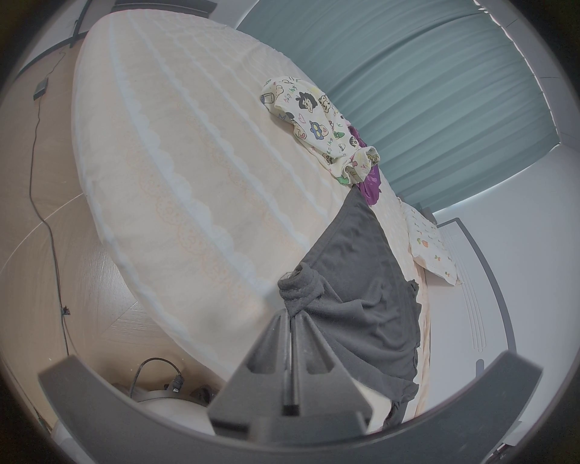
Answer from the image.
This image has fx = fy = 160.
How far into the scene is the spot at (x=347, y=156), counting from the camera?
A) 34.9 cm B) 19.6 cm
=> A
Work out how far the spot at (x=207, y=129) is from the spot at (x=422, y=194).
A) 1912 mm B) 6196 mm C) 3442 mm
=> A
